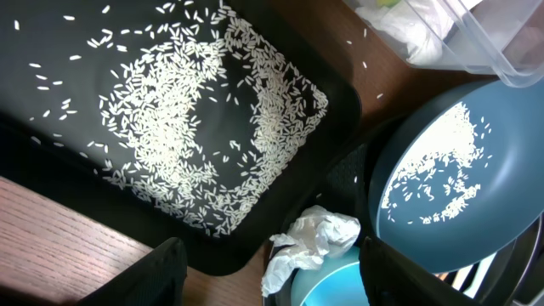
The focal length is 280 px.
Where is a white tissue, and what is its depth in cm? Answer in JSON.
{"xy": [321, 235], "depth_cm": 24.2}
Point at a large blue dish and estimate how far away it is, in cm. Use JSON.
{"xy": [448, 245], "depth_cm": 30.2}
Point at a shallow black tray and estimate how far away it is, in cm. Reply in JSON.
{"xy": [48, 169], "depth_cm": 19.3}
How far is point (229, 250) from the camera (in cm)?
24.8
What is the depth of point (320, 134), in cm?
24.7
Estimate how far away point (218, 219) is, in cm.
24.9
